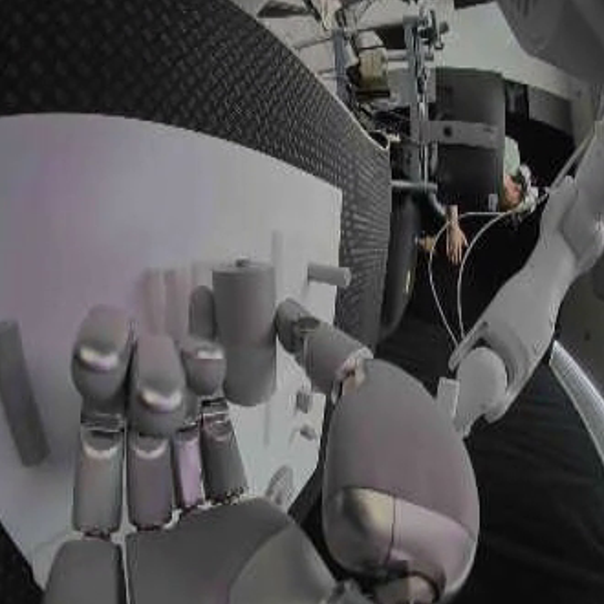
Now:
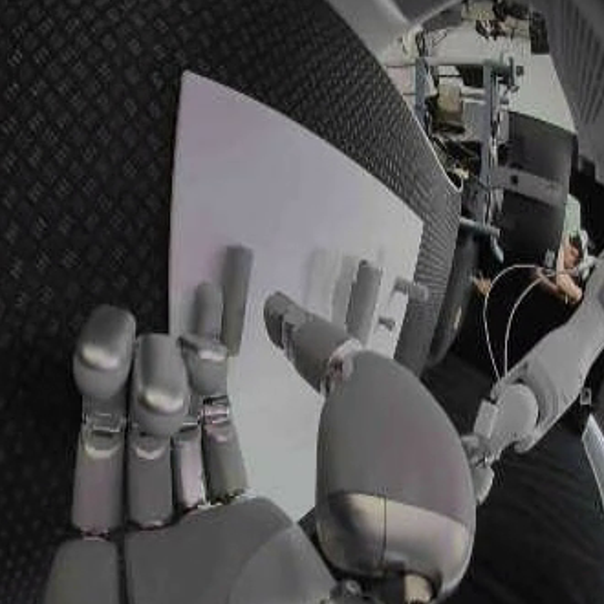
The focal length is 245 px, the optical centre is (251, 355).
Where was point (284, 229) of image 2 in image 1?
[92, 265]
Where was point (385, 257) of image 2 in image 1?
[288, 245]
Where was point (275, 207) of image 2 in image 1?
[70, 242]
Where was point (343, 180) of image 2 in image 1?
[190, 163]
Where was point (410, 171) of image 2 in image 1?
[314, 133]
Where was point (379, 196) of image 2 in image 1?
[264, 171]
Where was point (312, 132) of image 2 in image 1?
[120, 117]
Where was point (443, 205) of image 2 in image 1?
[369, 169]
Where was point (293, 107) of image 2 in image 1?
[82, 95]
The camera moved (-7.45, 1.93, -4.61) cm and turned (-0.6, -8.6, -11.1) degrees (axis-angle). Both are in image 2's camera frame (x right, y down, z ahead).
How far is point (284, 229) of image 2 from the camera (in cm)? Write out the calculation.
Same point in image 1: (92, 265)
Lens distortion: too large to triangulate
Depth ≈ 15.5 cm
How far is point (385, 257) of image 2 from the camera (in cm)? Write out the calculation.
Same point in image 1: (288, 245)
Lens distortion: too large to triangulate
Depth ≈ 25.1 cm
